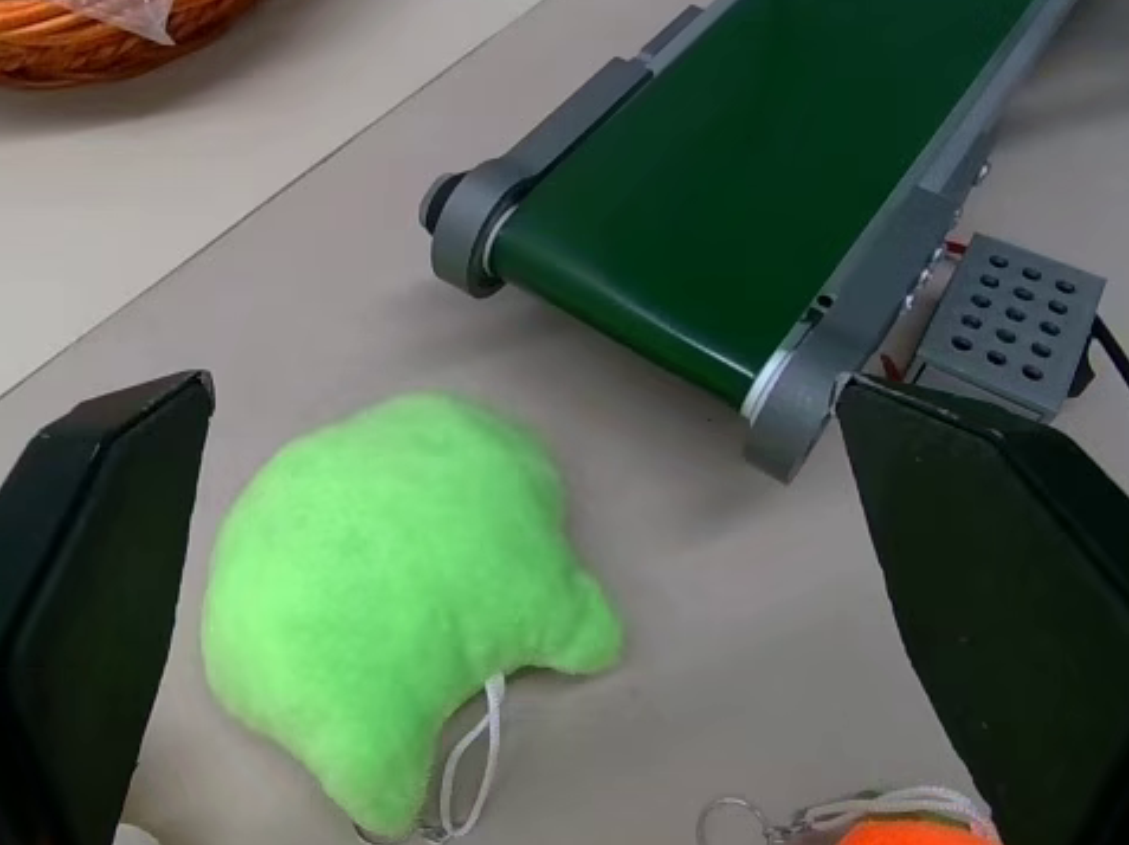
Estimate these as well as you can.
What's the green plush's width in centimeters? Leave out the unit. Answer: 9.6
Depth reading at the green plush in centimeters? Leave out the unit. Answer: 20.7
